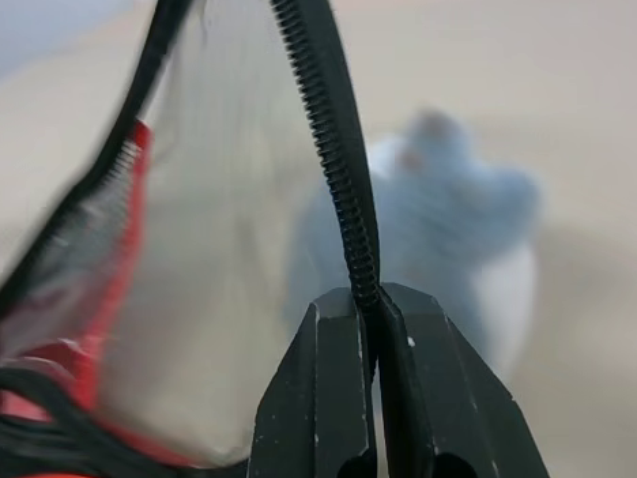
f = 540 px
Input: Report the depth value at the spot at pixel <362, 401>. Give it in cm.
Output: 6.6
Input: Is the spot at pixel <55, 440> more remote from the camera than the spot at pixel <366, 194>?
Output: Yep.
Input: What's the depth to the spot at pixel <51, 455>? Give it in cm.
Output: 16.6
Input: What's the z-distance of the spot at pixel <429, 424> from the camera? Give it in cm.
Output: 6.2
